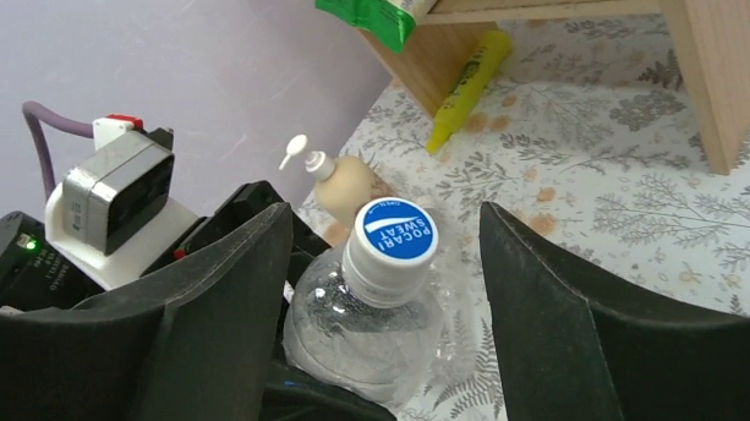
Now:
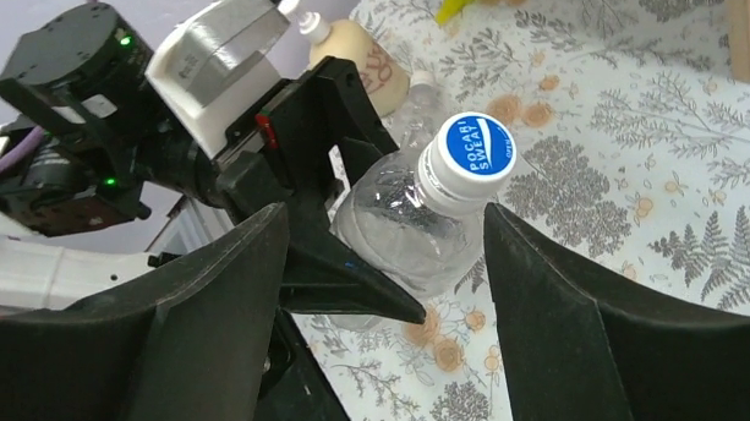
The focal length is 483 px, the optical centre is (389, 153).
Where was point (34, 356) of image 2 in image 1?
on the gripper
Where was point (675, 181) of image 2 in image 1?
[689, 271]
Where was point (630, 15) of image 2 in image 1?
[605, 128]
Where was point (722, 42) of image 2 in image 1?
[692, 142]
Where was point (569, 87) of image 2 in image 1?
[566, 196]
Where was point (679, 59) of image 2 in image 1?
[659, 161]
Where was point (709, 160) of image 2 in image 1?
[713, 247]
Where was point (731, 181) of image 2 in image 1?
[739, 264]
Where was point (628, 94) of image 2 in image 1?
[622, 197]
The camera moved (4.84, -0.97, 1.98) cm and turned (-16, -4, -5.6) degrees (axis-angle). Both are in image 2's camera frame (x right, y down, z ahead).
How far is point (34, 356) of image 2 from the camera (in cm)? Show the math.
In image 1: it moves with the camera, so can't triangulate
Depth by eye ≈ 4.8 cm
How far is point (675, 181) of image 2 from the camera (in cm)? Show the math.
In image 1: (689, 271)
Lens distortion: small
Corrected for the turn = (689, 271) rotated by (16, 4, 5.6) degrees = (719, 167)
Shift in x = 719 - 675 = 44 px
Pixels from centre = 719 - 389 = 330 px
Depth = (focal length * move right - pixels from centre * move ahead) / shift = (483 * 4.84 - 330 * 1.98) / 44 = (2337.72 - 653.4) / 44 = 1684.32 / 44 = 38.3 cm
